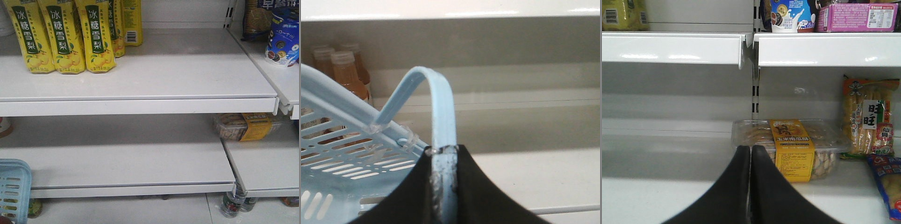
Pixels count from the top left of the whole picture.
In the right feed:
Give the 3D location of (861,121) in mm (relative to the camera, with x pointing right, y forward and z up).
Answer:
(262, 553, -41)

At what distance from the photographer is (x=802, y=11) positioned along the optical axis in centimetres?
33.4

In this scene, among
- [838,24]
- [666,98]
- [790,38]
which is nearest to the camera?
[790,38]

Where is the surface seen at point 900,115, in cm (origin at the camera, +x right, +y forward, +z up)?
(39.7, 62.0, -3.0)

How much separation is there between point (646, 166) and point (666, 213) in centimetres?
17.4

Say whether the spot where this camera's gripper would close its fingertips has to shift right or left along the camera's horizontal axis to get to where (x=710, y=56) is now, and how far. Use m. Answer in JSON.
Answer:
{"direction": "left", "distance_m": 0.043}

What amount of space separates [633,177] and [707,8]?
0.425 m

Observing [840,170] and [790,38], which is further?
[840,170]

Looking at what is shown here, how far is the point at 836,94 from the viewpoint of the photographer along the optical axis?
613 millimetres

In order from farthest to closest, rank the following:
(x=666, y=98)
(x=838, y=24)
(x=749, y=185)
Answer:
(x=666, y=98), (x=838, y=24), (x=749, y=185)

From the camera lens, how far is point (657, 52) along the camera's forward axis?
25.1 cm

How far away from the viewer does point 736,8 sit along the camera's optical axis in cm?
56.9

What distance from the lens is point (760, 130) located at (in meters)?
0.516

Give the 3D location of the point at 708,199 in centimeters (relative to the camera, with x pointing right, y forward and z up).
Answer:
(-1.3, 7.0, -2.9)

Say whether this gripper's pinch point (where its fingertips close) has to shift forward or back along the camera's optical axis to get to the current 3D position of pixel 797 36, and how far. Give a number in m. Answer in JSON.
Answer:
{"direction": "forward", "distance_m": 0.104}

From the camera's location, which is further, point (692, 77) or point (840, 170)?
point (692, 77)

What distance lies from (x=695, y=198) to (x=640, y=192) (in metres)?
0.112

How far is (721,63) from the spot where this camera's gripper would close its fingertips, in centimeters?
15.1

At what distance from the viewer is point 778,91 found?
623 millimetres

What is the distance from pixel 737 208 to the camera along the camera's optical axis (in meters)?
0.065

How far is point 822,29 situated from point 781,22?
59mm

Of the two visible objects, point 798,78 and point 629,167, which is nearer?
point 629,167

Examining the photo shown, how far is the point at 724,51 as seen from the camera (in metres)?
0.248

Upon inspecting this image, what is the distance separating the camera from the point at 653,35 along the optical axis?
0.253 meters

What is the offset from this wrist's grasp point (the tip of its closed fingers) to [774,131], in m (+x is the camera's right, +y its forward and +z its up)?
(0.050, 0.375, -0.028)

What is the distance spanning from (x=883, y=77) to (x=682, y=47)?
528 millimetres

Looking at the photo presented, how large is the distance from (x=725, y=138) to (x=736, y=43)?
464 millimetres
